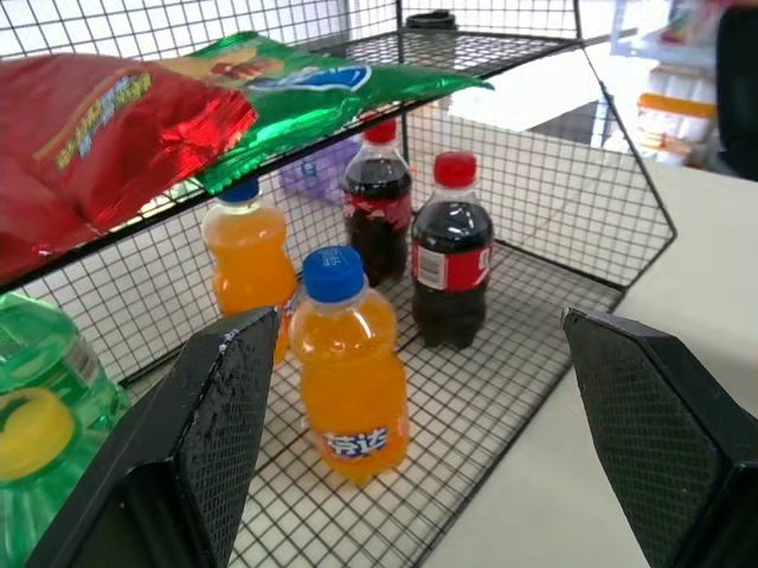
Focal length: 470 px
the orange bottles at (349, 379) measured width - 5.1 centimeters
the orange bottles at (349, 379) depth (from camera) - 23.4 centimeters
